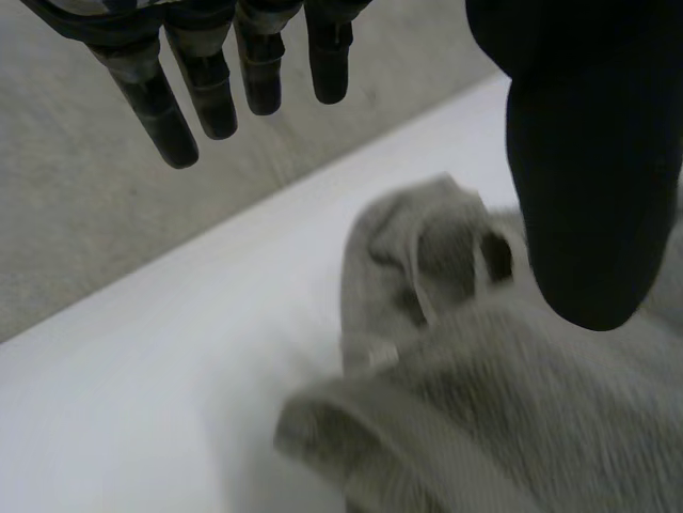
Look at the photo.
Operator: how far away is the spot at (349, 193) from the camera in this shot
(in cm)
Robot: The depth is 55.3 cm.
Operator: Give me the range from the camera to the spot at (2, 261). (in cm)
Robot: 53.9 cm, roughly.
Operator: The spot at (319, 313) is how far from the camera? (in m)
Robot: Estimated at 0.339 m.
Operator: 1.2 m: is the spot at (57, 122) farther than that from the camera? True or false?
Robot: False.
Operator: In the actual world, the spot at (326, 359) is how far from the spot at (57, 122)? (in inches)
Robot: Just about 19.3 in.
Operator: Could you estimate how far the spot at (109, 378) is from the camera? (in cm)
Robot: The spot at (109, 378) sits about 37.1 cm away.
